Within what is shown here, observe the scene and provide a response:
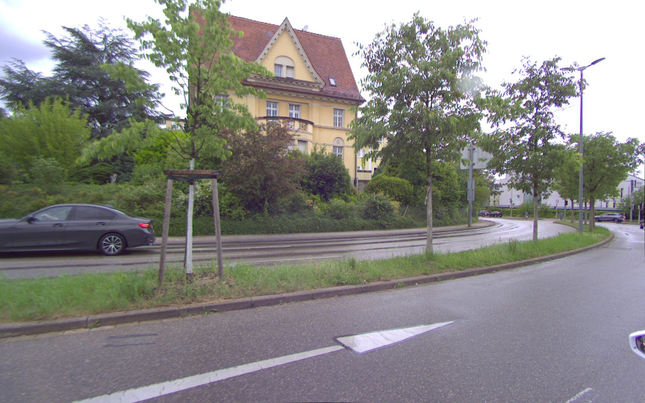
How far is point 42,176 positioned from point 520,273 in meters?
18.8

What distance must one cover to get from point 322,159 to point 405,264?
15090 mm

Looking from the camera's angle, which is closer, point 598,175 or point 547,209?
point 598,175

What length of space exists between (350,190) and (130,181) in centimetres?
1421

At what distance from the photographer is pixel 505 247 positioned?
10.3 m

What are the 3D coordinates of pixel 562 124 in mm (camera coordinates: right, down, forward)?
(8698, -2805, 12107)

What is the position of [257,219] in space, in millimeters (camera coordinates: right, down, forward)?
(-3377, 739, 16676)

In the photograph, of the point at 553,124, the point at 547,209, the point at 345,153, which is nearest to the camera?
the point at 553,124

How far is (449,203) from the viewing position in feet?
100

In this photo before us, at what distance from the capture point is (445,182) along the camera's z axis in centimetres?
3051

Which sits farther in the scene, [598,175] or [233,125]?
[598,175]

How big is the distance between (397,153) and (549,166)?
7426 millimetres

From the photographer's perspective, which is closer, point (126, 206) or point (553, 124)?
point (553, 124)

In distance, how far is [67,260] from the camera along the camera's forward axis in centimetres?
829

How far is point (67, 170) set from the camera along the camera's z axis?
17494 millimetres

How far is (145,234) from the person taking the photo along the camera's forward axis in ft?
32.4

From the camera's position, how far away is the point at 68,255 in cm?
959

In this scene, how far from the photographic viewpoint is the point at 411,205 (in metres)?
29.5

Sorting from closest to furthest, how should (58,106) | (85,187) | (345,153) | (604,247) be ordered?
(604,247) → (85,187) → (58,106) → (345,153)

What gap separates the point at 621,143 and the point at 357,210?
608 inches

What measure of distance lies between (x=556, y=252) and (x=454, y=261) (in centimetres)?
546

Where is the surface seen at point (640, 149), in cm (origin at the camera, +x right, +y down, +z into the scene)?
(1721, -283, 1801)

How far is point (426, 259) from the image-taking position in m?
8.07
